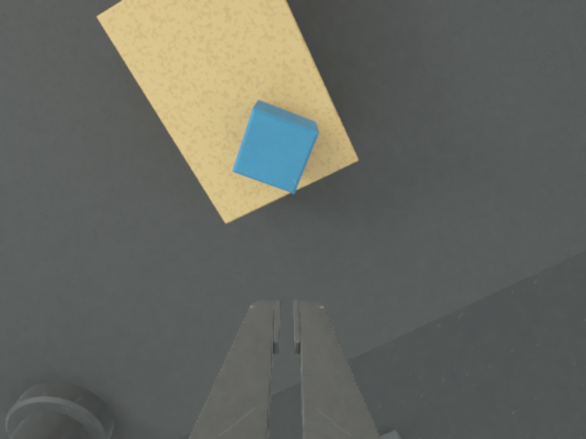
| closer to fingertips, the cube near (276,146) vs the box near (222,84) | the cube |
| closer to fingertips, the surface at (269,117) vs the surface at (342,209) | the surface at (269,117) |
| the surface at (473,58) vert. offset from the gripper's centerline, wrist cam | up by 5 centimeters |
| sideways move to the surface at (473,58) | right by 12 centimeters |
